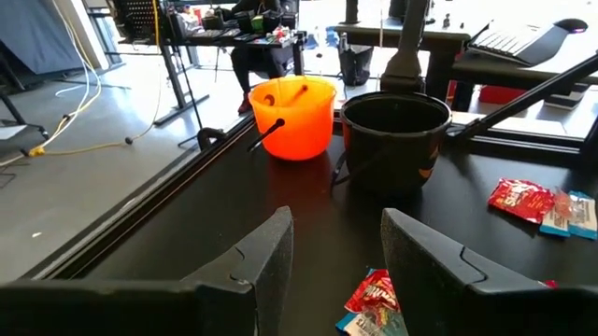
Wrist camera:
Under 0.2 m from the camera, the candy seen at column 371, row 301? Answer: no
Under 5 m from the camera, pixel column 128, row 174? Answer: yes
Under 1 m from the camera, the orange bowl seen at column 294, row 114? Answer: yes
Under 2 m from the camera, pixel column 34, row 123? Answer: no
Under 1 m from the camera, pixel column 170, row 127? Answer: no
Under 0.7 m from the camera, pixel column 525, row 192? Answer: yes
